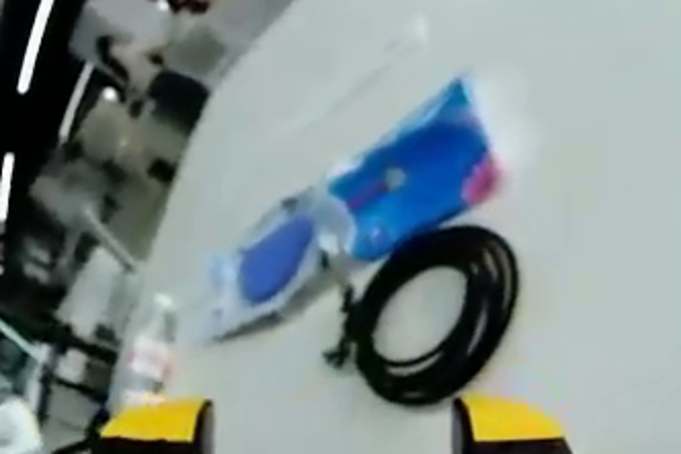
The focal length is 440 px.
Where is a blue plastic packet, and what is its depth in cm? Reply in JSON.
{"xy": [431, 167], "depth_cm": 28.8}
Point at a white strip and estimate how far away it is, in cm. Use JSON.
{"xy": [31, 48], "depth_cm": 352.2}
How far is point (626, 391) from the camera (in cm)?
13.3
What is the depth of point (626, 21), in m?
0.207
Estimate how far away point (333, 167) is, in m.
0.419
